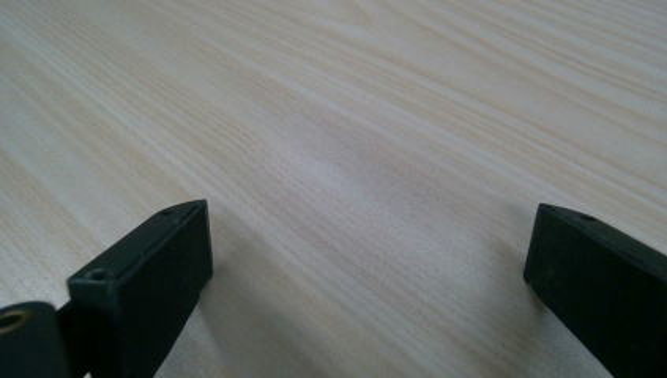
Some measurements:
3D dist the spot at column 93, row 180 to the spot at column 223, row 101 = 0.051 m.
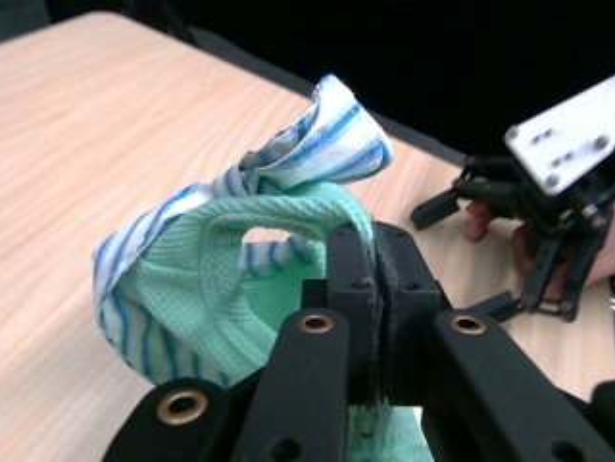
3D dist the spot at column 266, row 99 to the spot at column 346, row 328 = 0.399 m.
